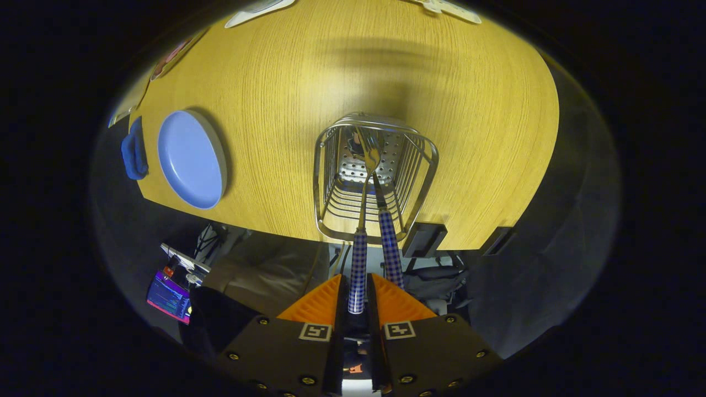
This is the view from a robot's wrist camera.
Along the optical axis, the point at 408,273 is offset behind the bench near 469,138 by 57cm.
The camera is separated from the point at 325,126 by 19cm.
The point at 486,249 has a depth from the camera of 29cm.
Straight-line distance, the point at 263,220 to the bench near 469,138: 36cm.
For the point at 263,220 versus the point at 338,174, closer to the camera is the point at 338,174.
